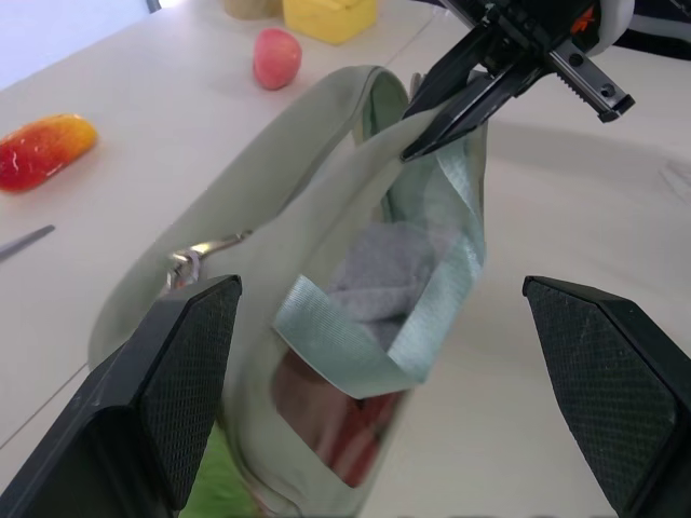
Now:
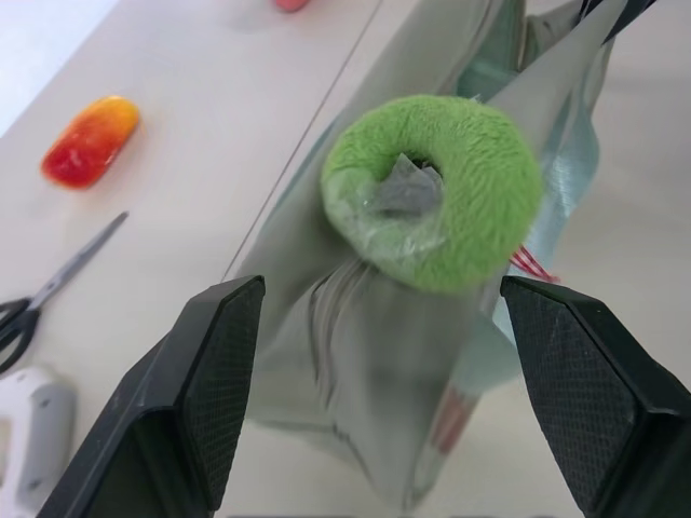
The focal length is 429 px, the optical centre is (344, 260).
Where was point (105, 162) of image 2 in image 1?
[46, 173]
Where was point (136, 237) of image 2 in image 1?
[57, 253]
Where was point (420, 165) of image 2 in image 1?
moved
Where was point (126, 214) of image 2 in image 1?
[51, 228]
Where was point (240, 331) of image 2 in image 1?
on the gripper
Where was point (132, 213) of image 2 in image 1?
[57, 229]
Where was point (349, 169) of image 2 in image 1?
moved
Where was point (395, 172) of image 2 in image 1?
moved
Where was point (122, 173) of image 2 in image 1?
[61, 187]
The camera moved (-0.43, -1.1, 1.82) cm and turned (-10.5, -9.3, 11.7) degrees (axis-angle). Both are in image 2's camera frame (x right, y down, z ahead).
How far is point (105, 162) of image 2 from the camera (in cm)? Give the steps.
Same point in image 1: (46, 173)
Lens distortion: small
Corrected for the turn = (46, 173) rotated by (10.5, 9.3, -11.7) degrees = (112, 154)
Shift in y = 154 - 162 = -8 px, too small to triangulate
Depth ≈ 41.1 cm
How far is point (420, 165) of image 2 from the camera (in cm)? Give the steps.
Same point in image 1: it moved, so can't triangulate
Depth ≈ 9.8 cm
